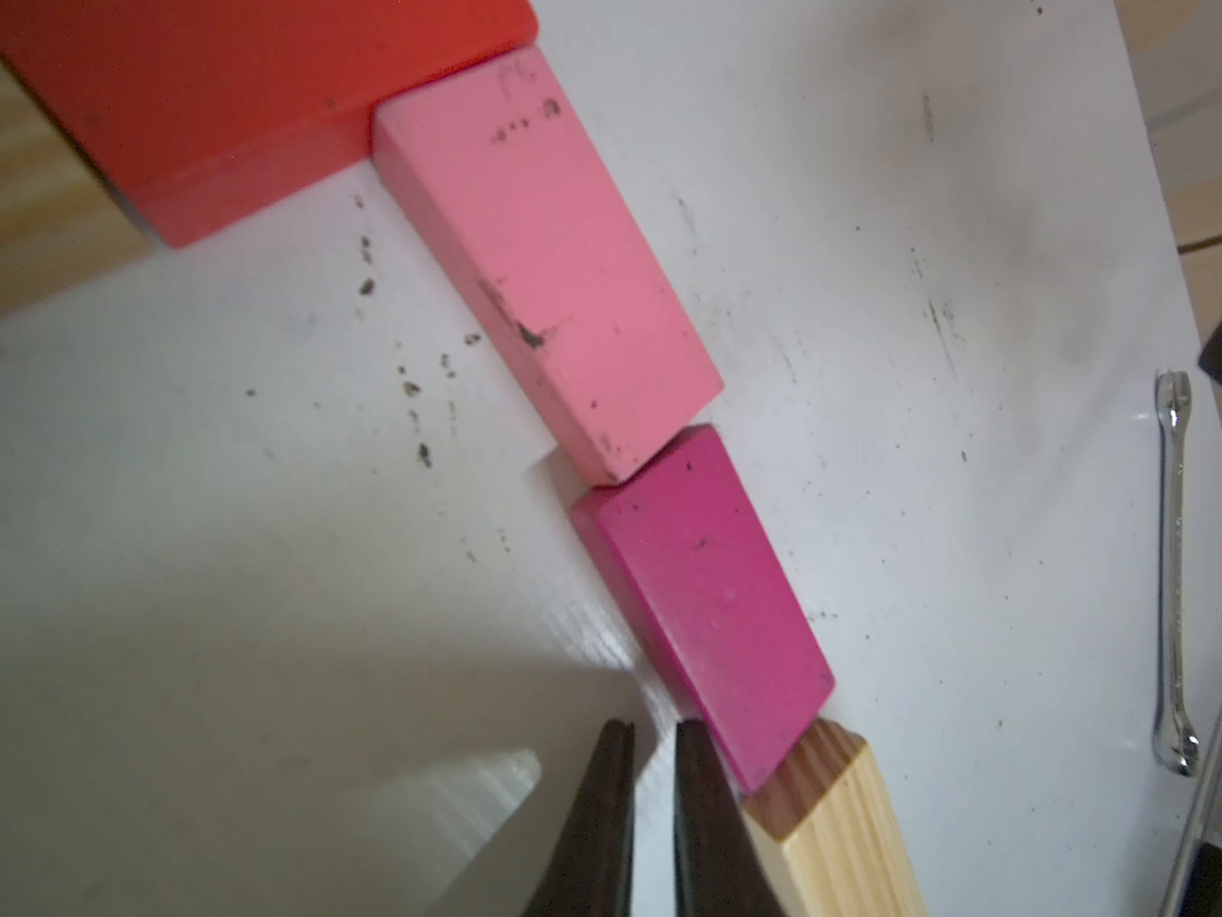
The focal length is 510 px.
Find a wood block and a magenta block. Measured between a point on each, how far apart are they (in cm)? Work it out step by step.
Wood block: pixel (832, 826), depth ≈ 10.7 cm
Magenta block: pixel (706, 604), depth ≈ 9.5 cm
Gap across the image ≈ 5.4 cm
Depth gap = 10.7 - 9.5 = 1.2 cm
Total distance = √(gap across the image² + depth gap²) = √(5.4² + 1.2²) = 5.5 cm
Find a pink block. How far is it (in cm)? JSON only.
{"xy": [553, 260], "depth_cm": 8.2}
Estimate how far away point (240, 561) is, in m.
0.070
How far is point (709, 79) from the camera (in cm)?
11.2
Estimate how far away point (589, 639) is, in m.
0.095
